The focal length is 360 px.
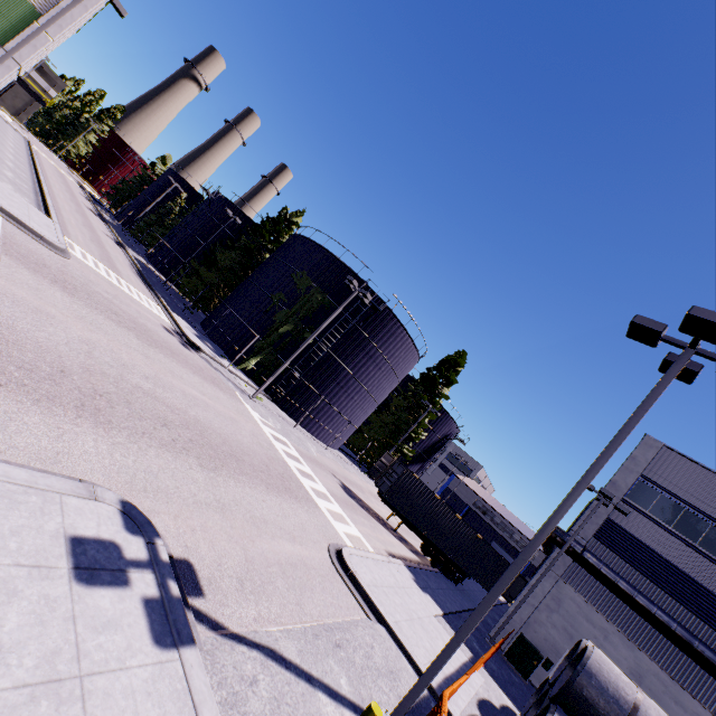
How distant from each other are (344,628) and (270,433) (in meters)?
12.1

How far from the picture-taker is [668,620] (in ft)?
55.1

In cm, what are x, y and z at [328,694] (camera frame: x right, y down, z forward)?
(-52, 587, 625)

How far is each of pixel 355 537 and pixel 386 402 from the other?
29.8 m

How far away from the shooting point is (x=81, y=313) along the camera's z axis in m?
12.3

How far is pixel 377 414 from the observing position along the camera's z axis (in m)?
39.1

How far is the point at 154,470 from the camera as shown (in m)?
7.98

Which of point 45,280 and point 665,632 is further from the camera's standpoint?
point 665,632

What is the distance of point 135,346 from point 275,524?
29.2 feet

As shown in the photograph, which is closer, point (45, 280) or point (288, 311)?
point (45, 280)

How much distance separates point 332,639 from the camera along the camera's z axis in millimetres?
7750

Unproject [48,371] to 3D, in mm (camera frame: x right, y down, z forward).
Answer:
(-6828, 309, 7902)

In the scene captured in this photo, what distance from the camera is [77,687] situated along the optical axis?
135 inches

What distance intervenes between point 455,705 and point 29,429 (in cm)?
1181

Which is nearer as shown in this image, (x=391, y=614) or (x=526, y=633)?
(x=391, y=614)

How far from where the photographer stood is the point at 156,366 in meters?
13.9

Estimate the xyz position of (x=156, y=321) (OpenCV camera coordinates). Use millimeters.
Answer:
(-11431, -2058, 20266)

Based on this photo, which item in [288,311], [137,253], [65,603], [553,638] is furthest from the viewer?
[137,253]

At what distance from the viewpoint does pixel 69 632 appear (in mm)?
3756

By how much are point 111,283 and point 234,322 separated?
1105 centimetres

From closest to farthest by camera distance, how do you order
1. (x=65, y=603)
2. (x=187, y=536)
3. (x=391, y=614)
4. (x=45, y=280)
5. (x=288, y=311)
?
(x=65, y=603), (x=187, y=536), (x=391, y=614), (x=45, y=280), (x=288, y=311)

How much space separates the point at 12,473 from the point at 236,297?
1134 inches

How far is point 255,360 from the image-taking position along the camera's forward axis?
2719 centimetres
